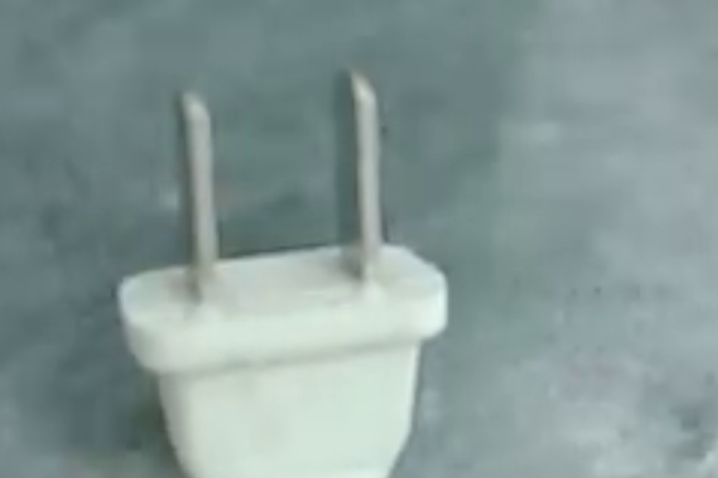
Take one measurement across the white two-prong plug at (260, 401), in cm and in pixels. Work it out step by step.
True size ≈ 2.2 cm
Edge pixels: (171, 430), (420, 352)
Size in the image = √((420 − 171)² + (430 − 352)²) = 261 px
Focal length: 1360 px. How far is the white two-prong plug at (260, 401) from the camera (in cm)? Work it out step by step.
Depth = focal length × true size ÷ size in the image = 1360 × 2.2 ÷ 261 = 11.5 cm
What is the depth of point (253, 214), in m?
0.15
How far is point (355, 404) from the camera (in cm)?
11.7
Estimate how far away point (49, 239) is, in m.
0.15
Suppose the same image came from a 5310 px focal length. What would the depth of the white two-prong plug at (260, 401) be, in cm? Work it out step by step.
Depth = focal length × true size ÷ size in the image = 5310 × 2.2 ÷ 261 = 44.8 cm
